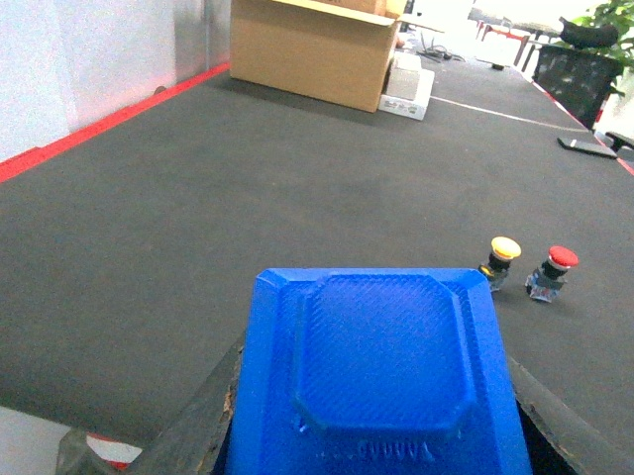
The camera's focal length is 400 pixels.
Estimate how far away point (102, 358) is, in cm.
39.8
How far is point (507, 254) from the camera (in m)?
0.53
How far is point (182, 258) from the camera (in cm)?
53.2
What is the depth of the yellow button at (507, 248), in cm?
53.8
